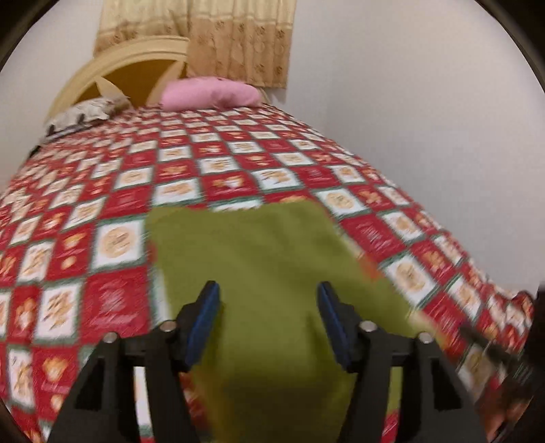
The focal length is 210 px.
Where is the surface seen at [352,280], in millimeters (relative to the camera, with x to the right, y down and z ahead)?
(95, 52, 212)

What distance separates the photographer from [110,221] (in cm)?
25.7

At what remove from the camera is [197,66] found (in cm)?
104.3

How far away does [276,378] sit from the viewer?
11.9 centimetres

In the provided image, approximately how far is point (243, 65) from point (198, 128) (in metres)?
0.987

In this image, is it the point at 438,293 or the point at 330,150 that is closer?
the point at 438,293

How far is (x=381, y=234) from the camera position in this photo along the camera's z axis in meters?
0.315

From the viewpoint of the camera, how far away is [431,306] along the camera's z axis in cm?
20.6

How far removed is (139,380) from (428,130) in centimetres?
141.7

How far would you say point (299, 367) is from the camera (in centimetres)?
12.7

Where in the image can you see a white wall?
[426, 102]

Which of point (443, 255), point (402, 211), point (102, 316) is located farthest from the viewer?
point (402, 211)

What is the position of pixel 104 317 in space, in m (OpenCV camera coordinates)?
(-0.175, 0.092, 0.160)

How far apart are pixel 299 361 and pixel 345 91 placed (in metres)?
1.842

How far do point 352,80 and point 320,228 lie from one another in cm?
163.5

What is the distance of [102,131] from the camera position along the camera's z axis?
66.4cm

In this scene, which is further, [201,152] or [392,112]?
[392,112]

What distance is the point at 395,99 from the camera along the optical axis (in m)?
0.925

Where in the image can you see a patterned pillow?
(82,112)
